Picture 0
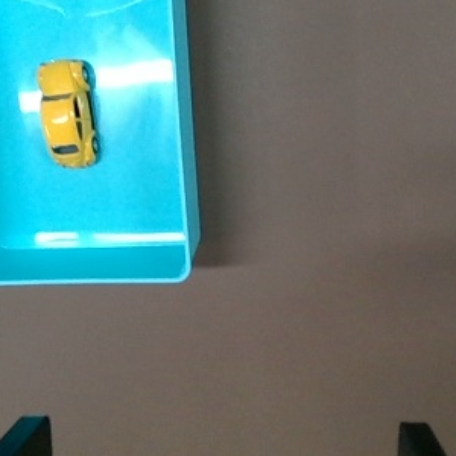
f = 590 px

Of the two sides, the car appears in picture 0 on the left.
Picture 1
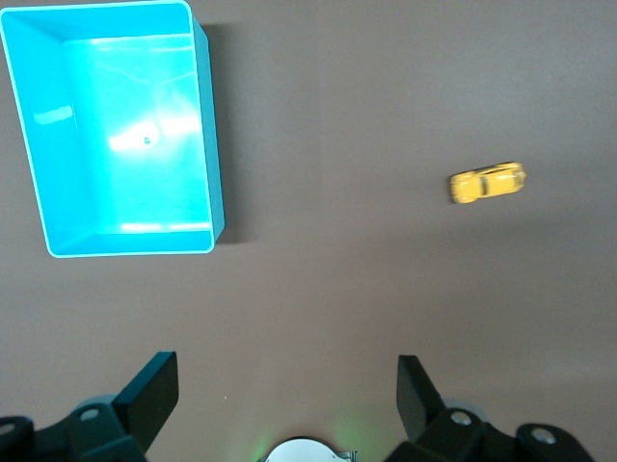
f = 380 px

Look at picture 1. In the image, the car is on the right.
